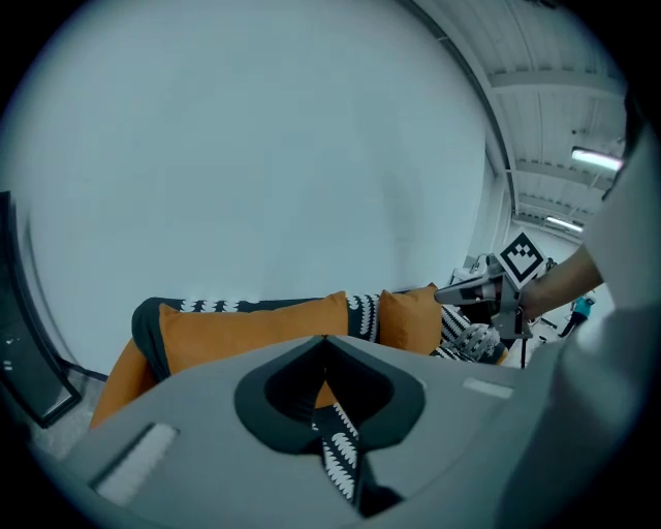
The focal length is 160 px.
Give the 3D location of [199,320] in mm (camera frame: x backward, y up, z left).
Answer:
(-288, -135, 304)

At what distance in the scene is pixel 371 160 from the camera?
0.528 metres

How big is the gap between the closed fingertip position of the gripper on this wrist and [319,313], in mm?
325

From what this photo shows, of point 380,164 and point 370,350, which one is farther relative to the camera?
point 380,164

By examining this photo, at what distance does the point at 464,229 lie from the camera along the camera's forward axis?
3.593 ft

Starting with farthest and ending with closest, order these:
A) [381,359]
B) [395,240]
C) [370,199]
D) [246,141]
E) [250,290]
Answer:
[395,240], [370,199], [250,290], [246,141], [381,359]

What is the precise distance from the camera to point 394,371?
6.3 centimetres

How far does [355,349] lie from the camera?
88 millimetres

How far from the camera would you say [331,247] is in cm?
57.7

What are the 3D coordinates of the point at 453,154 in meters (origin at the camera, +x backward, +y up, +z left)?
(-0.744, 0.733, -0.833)

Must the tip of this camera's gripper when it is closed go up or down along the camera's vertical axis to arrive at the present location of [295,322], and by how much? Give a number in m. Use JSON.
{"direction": "down", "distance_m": 0.099}

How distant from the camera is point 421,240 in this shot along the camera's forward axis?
81.9 centimetres

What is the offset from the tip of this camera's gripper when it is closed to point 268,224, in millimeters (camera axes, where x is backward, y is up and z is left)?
(-343, 173, 199)

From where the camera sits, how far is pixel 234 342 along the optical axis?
0.953 feet

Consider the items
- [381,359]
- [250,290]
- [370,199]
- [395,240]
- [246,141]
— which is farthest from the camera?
[395,240]

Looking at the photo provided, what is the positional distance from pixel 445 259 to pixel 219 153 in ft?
4.749

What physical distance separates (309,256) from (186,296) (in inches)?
17.39

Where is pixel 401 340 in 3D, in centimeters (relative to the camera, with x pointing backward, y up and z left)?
(-55.1, -30.9, -28.5)

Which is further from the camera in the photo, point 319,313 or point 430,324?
point 430,324

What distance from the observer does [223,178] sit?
353 mm

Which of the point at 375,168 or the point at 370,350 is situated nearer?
the point at 370,350

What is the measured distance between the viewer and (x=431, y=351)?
2.334 feet

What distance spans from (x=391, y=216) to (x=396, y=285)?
391 millimetres

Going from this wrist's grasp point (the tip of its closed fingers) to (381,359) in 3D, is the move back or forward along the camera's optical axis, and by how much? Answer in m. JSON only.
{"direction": "back", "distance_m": 0.035}

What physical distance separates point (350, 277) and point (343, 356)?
1.905ft

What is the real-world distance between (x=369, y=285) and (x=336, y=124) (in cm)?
68.1

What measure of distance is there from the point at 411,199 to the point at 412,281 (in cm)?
49.6
